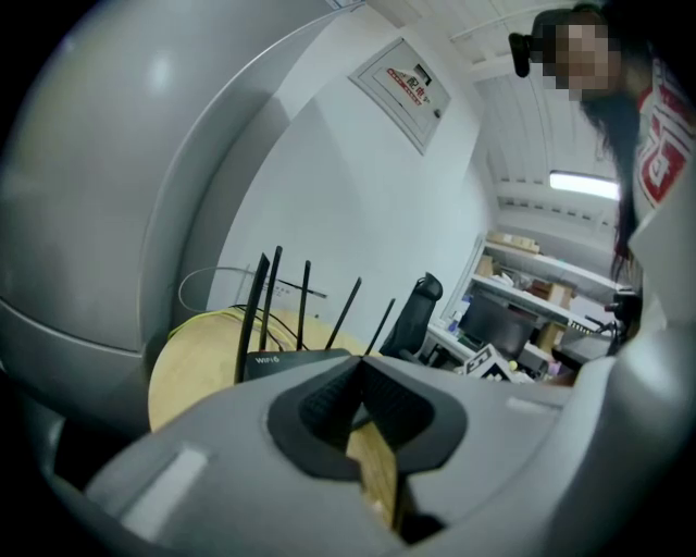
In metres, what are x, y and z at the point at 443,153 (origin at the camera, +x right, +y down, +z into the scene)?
(0.497, -0.660, 0.697)

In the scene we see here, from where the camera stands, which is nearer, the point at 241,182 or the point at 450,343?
the point at 241,182

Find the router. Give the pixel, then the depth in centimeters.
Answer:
(285, 362), 25.4 centimeters

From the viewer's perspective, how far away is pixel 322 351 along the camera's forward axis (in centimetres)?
33.9

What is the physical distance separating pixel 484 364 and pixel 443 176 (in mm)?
930

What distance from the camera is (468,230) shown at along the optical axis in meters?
1.472

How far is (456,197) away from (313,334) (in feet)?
3.528

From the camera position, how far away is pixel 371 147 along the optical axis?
523 millimetres

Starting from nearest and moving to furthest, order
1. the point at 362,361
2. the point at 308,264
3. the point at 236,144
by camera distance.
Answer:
1. the point at 362,361
2. the point at 308,264
3. the point at 236,144

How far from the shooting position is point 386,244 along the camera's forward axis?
0.704 meters

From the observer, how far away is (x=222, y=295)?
45.1 centimetres

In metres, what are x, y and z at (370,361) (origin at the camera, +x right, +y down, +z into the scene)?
(0.012, 0.054, 0.095)

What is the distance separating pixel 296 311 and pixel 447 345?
4.154 ft

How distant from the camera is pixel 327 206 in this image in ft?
1.740

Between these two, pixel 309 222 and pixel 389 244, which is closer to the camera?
pixel 309 222

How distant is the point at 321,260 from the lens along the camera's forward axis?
1.921 feet

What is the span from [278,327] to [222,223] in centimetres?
38.0

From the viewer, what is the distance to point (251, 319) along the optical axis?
175 mm
